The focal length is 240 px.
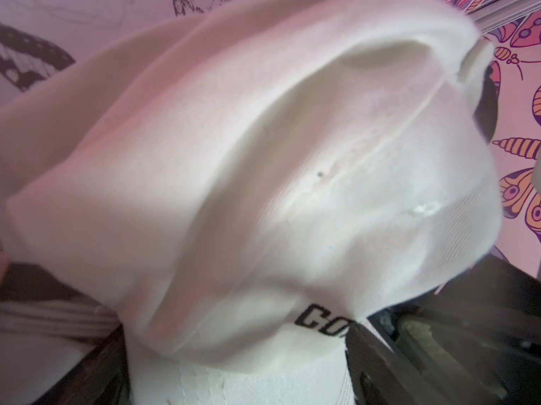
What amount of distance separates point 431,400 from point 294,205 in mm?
59

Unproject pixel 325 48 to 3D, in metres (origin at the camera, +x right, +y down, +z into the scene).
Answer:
(0.011, -0.031, 0.052)

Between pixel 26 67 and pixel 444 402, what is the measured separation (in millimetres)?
159

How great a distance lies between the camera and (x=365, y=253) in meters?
0.07

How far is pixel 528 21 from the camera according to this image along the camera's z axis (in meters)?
0.47

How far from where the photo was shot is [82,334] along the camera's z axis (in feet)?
0.26

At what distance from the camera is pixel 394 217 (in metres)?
0.07

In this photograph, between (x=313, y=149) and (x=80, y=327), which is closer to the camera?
(x=313, y=149)

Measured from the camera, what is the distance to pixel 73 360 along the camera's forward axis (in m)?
0.08

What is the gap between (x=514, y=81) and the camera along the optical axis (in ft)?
1.61

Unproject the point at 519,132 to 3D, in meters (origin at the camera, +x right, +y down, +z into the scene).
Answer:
(0.456, -0.121, 0.498)

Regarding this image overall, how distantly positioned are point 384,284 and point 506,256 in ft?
2.05

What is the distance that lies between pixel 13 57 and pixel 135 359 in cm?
10.7

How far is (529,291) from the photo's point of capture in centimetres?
14.1

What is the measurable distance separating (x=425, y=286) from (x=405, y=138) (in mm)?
49

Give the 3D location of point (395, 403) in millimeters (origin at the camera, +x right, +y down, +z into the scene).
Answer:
(37, 56, 77)

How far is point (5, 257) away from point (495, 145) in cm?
69.5

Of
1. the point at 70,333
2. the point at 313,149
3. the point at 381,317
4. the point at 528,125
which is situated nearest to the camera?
the point at 313,149

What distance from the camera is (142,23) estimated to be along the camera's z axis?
113 mm

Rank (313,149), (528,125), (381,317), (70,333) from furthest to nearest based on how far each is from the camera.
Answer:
1. (528,125)
2. (381,317)
3. (70,333)
4. (313,149)

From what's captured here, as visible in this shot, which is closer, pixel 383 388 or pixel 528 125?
pixel 383 388

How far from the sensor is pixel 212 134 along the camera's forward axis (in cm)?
5.2

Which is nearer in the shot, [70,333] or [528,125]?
[70,333]
